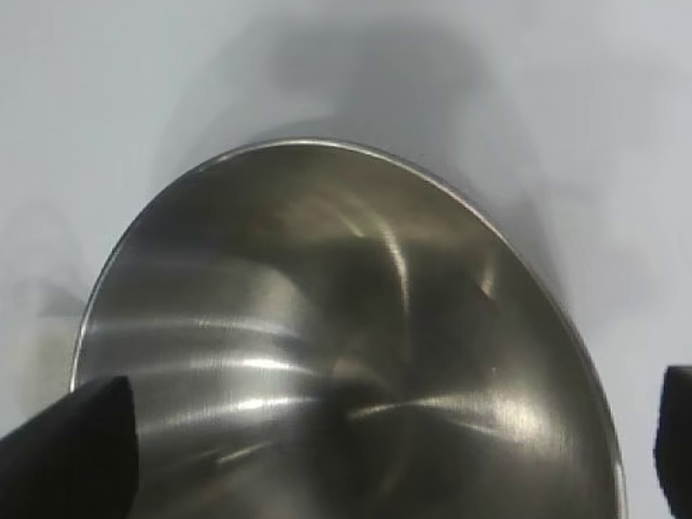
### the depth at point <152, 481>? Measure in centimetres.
31.2 centimetres

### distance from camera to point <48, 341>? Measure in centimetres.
42.9 centimetres

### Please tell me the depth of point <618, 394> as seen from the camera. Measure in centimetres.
28.2 centimetres

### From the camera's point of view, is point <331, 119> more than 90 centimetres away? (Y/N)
N

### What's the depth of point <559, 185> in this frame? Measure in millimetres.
299 millimetres

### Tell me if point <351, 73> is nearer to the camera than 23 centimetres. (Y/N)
N

